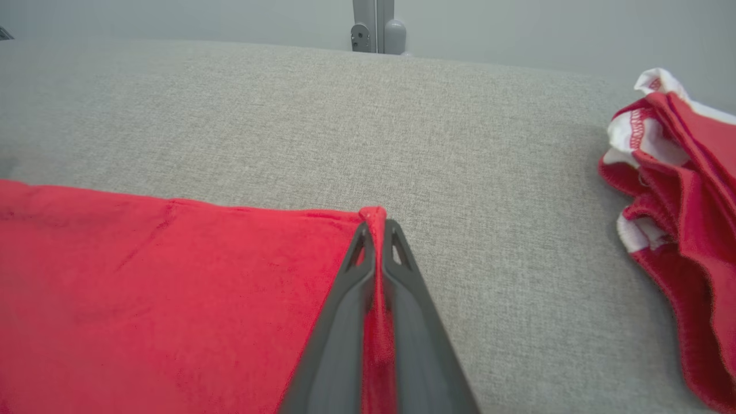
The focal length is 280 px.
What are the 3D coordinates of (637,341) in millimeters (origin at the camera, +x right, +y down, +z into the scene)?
(124, 62, 122)

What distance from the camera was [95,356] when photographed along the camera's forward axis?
0.119 metres

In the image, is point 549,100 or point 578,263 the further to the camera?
point 549,100

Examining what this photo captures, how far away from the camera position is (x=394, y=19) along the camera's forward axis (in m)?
0.471

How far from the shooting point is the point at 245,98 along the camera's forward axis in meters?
0.211

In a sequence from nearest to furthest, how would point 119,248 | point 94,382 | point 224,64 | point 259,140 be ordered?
point 94,382, point 119,248, point 259,140, point 224,64

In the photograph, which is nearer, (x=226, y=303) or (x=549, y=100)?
(x=226, y=303)

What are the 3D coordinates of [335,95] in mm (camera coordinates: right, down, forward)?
(-23, -82, 211)

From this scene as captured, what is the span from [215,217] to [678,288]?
0.751ft

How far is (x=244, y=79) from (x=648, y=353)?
0.983 feet

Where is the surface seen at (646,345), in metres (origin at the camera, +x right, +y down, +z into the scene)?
(0.127, 0.064, 0.122)

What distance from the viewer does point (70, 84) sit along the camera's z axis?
23.2 cm

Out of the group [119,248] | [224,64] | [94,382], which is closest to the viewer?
[94,382]

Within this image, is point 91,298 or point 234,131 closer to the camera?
point 91,298

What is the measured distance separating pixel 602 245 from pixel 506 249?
52mm

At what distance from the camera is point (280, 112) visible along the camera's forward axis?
20.2cm

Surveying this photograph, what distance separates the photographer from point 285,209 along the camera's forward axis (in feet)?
0.521

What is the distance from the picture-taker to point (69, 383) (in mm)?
114

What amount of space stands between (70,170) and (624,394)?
331mm

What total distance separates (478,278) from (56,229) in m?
0.231

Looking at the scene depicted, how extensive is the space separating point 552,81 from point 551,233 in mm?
138

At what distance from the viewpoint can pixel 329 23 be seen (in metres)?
0.486

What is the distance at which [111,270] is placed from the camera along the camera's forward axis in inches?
5.45
